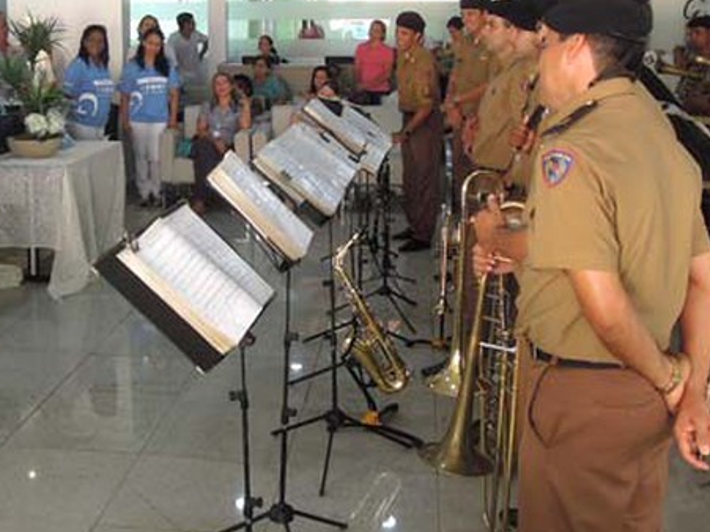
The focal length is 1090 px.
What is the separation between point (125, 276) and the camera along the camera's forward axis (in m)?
2.31

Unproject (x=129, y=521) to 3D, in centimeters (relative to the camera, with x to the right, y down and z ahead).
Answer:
(-68, 77, 330)

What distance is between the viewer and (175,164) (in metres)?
8.68

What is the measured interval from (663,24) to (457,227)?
7140 mm

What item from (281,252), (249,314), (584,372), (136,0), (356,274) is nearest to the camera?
(584,372)

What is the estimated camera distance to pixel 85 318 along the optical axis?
5513mm

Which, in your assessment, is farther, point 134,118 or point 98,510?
point 134,118

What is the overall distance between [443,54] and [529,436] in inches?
332

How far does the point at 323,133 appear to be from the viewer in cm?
405

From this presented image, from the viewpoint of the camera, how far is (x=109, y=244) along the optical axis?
6858 millimetres

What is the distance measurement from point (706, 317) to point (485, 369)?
140 centimetres

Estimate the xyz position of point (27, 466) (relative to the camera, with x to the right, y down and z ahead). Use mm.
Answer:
(-1101, 675, 3698)

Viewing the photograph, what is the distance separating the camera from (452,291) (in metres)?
5.34

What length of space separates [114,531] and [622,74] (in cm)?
210

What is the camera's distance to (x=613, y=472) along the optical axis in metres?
2.04

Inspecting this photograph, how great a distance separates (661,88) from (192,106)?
6.18 m

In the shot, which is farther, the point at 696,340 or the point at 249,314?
the point at 249,314

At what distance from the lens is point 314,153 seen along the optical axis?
365cm

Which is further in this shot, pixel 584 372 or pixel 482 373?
pixel 482 373

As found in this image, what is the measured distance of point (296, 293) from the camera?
6.07m

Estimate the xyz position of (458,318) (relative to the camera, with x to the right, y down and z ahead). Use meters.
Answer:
(0.36, 0.18, 3.77)

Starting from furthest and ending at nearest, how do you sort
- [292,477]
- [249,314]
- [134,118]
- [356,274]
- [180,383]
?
[134,118]
[356,274]
[180,383]
[292,477]
[249,314]

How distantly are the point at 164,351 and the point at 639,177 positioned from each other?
11.4 feet
